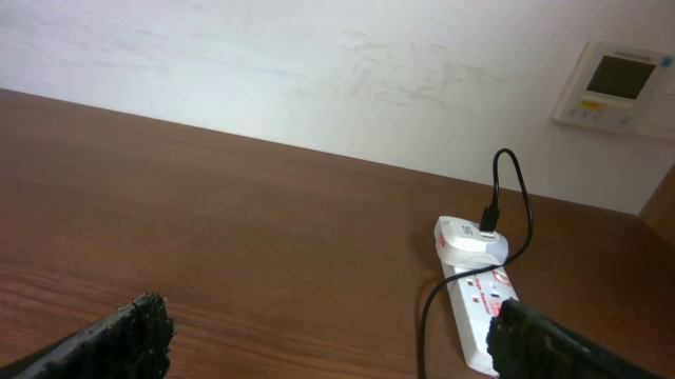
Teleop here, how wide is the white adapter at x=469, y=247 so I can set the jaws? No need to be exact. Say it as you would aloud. five centimetres
